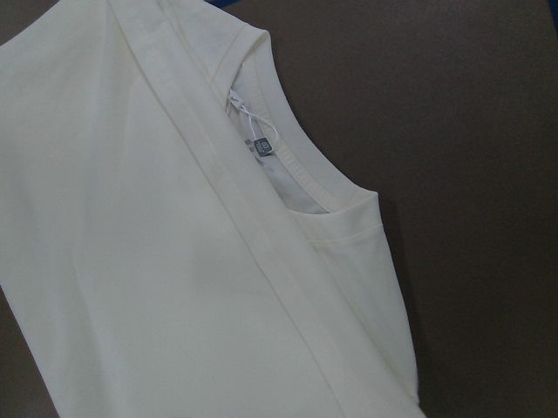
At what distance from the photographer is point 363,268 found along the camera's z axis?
286mm

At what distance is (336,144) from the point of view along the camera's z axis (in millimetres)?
306

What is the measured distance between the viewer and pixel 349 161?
0.30 m

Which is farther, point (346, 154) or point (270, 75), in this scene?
point (270, 75)

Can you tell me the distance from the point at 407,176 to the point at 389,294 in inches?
3.32

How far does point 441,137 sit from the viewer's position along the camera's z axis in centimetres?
28.2

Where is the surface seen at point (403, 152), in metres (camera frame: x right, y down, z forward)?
(0.088, -0.039, 0.290)

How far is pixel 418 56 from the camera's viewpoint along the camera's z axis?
294mm

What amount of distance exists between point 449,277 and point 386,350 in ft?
0.21

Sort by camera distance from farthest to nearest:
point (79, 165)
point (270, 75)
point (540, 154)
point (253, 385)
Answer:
point (79, 165) → point (270, 75) → point (253, 385) → point (540, 154)

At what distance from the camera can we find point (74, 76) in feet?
1.30

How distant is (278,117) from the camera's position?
323 mm

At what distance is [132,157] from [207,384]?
0.661ft

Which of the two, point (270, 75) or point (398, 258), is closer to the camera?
point (398, 258)

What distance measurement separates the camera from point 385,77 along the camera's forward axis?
0.30 m

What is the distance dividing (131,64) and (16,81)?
15.3cm

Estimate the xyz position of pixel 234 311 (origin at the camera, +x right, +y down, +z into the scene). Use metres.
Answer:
(-0.035, 0.080, 0.310)

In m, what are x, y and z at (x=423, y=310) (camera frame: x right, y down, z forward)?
(0.096, 0.069, 0.272)

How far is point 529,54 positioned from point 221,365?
0.31m

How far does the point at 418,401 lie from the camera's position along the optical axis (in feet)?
0.87

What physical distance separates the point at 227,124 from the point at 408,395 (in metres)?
0.23

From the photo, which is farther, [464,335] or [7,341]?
[7,341]

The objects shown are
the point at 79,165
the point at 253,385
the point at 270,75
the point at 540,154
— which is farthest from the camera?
the point at 79,165
